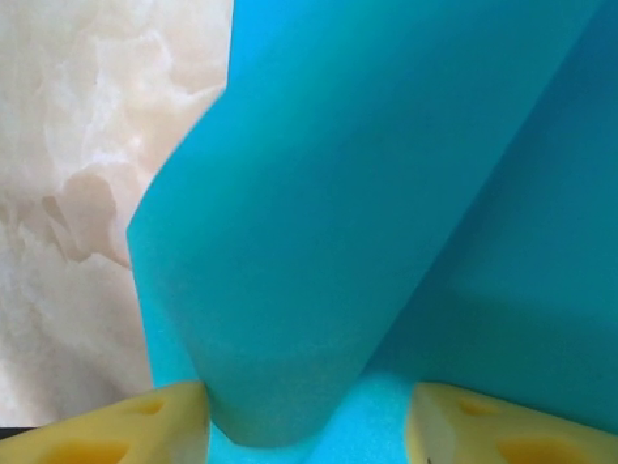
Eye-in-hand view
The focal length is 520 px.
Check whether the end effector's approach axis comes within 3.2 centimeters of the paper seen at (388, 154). Nope.
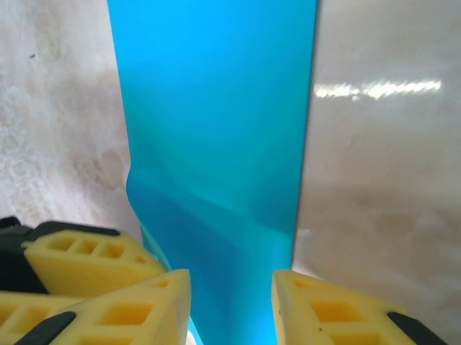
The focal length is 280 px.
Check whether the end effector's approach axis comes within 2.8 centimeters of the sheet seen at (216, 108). Nope.
